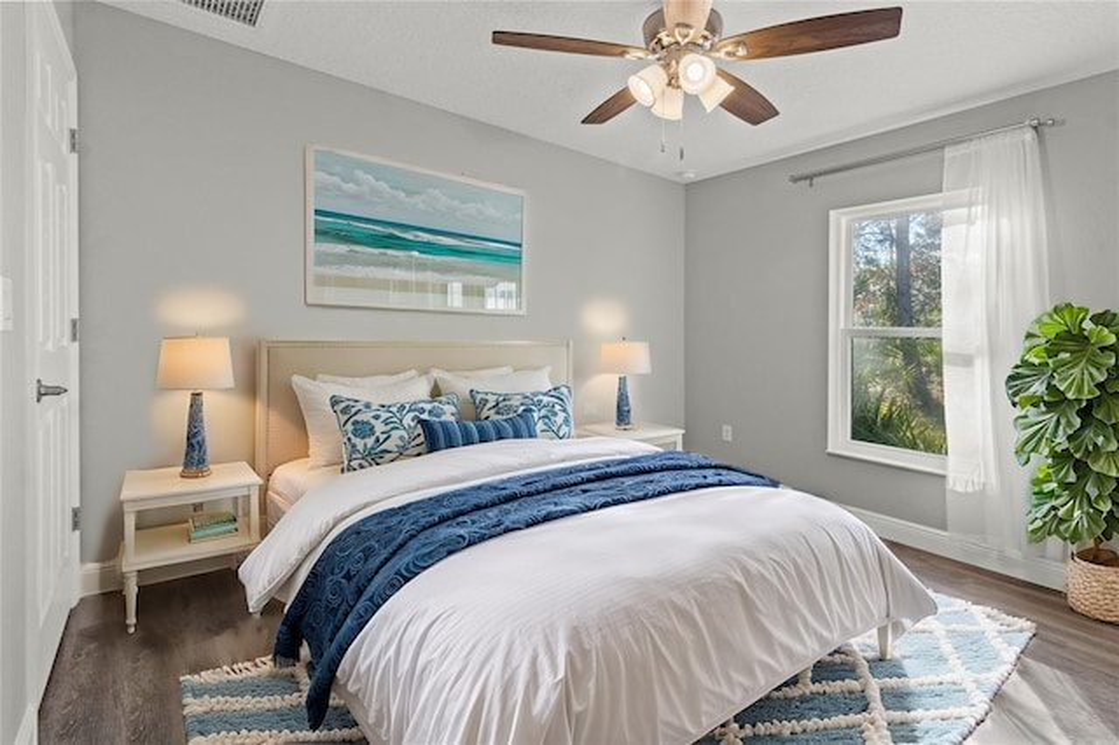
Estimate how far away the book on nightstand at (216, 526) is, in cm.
269.1
